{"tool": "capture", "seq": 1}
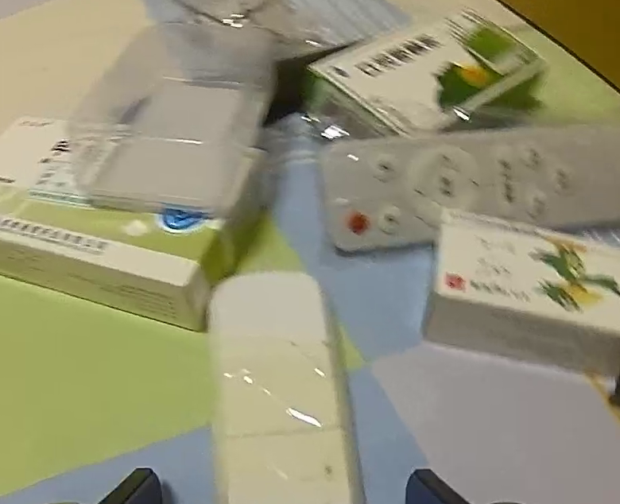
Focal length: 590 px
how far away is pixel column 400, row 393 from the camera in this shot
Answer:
18.0 cm
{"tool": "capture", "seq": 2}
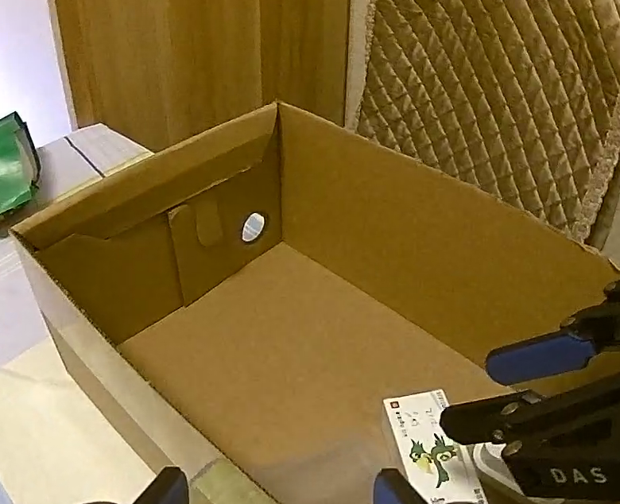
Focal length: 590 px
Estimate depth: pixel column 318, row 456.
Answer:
34.0 cm
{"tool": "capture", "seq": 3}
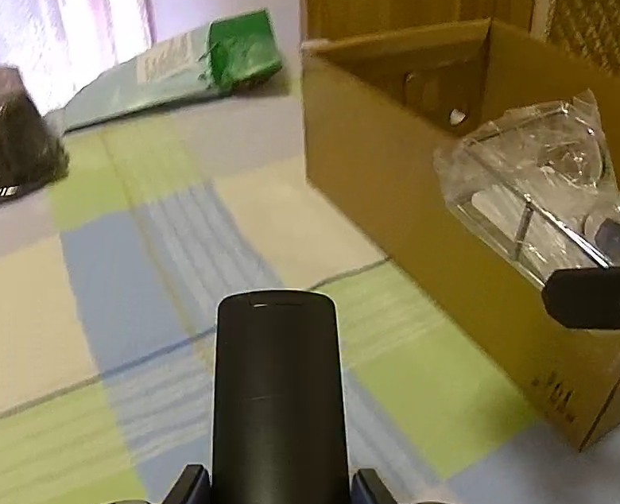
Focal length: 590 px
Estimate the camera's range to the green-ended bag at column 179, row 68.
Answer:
65.6 cm
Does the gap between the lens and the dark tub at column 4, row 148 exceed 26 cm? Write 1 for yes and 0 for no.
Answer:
1
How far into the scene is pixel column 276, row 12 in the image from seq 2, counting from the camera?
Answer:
82.5 cm
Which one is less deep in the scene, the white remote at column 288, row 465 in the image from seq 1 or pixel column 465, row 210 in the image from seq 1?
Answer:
the white remote at column 288, row 465 in the image from seq 1
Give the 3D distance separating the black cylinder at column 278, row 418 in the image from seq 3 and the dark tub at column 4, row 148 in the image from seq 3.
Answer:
48.6 cm
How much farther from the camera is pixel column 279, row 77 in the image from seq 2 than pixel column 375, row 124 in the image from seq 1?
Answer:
67.0 cm
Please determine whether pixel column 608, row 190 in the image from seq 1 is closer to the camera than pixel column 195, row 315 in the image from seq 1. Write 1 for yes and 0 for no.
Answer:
0
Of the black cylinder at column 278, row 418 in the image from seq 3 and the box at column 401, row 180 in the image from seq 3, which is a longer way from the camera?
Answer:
the box
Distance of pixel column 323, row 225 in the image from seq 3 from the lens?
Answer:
48.5 cm
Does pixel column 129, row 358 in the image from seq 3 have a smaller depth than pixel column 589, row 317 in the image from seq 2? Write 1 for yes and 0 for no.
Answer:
0
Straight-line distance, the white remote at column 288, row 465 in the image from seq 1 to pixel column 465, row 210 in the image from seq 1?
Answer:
11.6 cm
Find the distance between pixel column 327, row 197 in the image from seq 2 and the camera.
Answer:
42.9 cm
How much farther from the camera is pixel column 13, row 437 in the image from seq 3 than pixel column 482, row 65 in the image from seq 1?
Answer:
6.9 cm
